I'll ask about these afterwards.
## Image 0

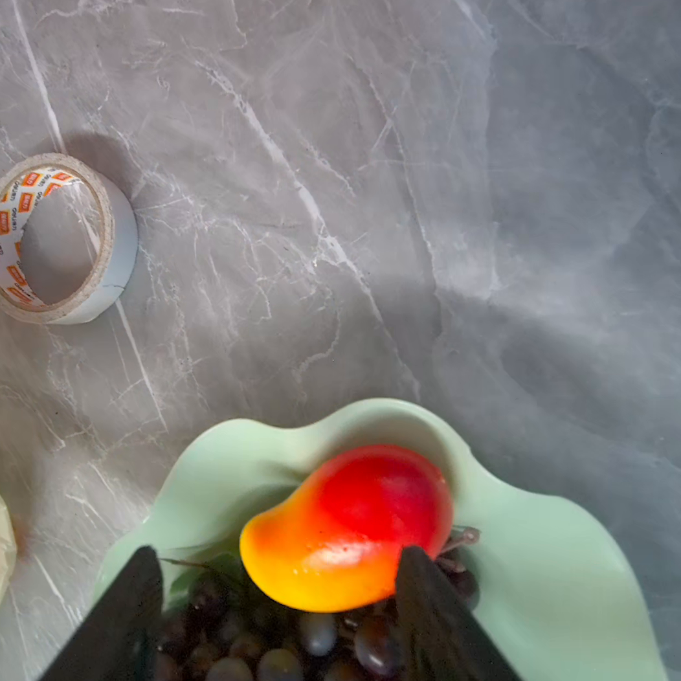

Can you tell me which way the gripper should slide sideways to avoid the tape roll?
right

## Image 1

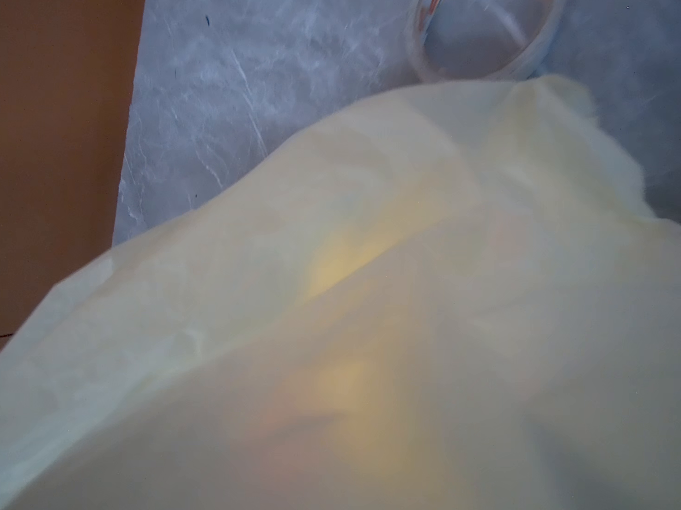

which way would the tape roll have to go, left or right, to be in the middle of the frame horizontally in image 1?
left

